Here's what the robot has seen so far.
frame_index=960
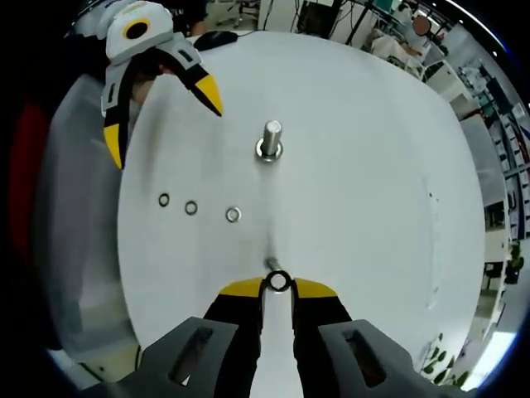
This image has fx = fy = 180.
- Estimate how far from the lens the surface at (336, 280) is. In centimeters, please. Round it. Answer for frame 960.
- 21 centimeters
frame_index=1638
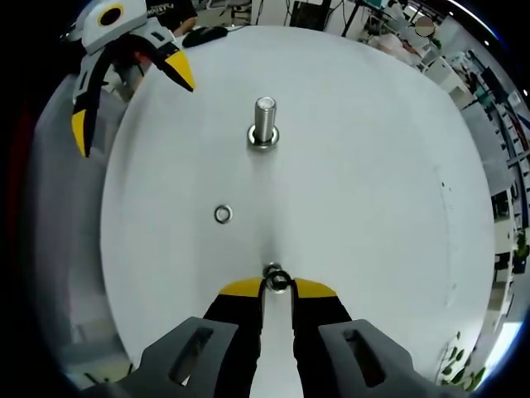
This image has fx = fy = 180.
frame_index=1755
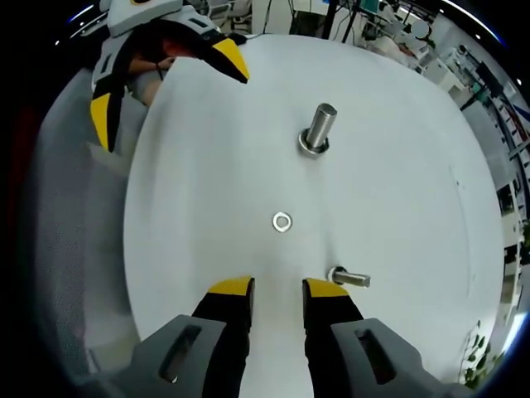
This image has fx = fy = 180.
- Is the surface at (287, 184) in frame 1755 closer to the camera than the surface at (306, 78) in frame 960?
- yes
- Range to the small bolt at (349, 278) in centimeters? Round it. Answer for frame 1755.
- 12 centimeters
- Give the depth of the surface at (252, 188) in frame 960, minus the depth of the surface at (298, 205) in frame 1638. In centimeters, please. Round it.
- 4 centimeters
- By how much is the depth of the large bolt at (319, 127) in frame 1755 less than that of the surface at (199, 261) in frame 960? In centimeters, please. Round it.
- 5 centimeters
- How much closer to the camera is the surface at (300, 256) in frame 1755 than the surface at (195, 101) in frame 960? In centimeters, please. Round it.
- 8 centimeters
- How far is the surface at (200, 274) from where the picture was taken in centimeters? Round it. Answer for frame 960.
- 20 centimeters
